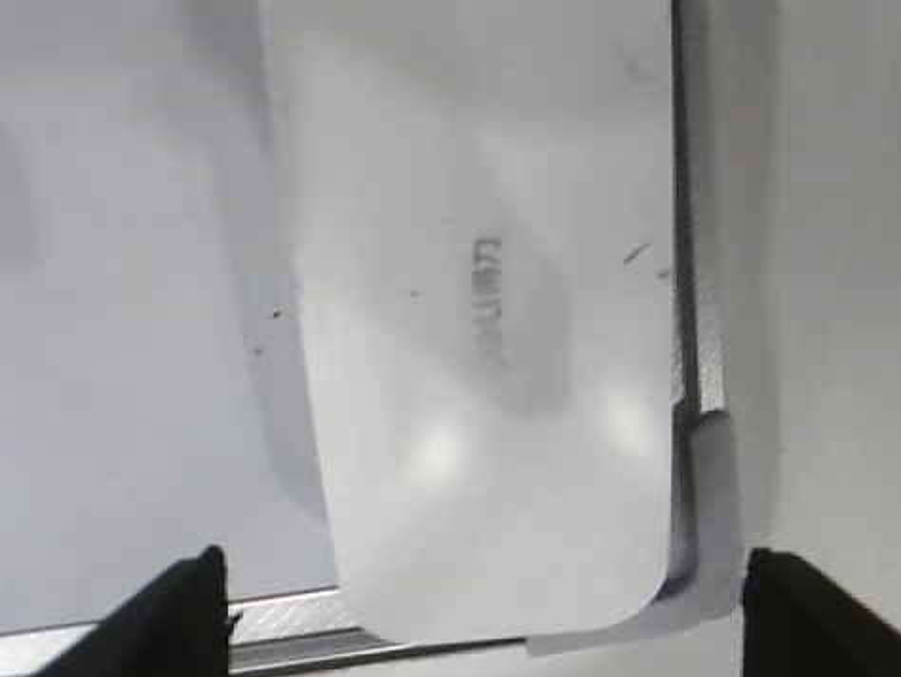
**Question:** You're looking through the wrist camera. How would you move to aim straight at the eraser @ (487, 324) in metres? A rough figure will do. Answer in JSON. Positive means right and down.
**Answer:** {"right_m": 0.00, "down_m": -0.03}

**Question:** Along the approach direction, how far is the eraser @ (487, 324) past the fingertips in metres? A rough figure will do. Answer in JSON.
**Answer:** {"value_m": 0.04}

